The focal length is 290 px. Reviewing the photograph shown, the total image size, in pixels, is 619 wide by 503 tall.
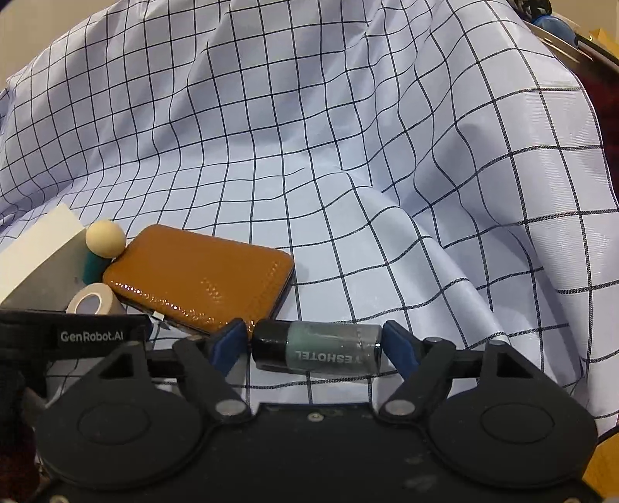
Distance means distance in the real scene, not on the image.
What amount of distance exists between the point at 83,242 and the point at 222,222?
137 mm

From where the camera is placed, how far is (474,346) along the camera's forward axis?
14.9cm

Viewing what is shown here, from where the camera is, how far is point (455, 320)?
6.43 inches

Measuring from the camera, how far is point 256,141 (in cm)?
34.5

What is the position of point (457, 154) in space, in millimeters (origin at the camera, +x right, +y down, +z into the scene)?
(102, -75, 183)

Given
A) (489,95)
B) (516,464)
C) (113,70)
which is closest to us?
(516,464)

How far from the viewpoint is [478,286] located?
0.613 ft

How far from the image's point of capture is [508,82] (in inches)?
5.28

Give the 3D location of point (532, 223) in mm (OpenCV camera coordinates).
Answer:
(121, -19, 129)

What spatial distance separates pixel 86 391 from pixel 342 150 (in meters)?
0.34

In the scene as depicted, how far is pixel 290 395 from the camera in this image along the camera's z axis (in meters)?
0.15

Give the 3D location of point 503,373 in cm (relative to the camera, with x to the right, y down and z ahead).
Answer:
(5.8, 3.6, 7.2)

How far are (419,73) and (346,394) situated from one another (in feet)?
0.91

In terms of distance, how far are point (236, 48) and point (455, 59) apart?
0.25 metres

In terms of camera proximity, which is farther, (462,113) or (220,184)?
(220,184)

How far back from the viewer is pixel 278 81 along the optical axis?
0.30m

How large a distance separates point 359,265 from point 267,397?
4.68 inches

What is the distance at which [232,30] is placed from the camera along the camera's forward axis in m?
0.25

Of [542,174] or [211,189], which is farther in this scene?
[211,189]

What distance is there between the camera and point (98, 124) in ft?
0.98

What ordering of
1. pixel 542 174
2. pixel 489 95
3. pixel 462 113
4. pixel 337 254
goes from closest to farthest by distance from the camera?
pixel 542 174 < pixel 489 95 < pixel 462 113 < pixel 337 254

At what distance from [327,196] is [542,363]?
230mm

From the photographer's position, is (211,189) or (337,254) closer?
(337,254)
